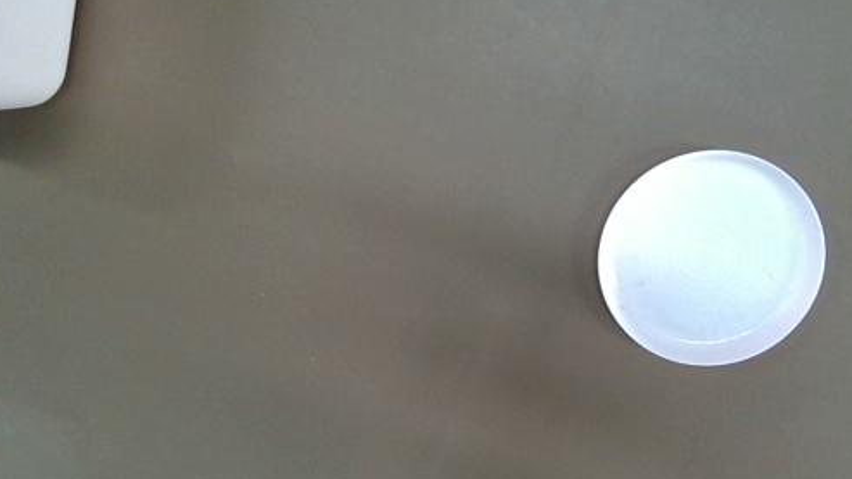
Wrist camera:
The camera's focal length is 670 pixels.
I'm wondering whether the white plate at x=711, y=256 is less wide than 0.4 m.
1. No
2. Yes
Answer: 2
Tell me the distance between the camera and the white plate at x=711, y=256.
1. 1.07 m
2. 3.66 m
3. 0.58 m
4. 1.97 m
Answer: 3
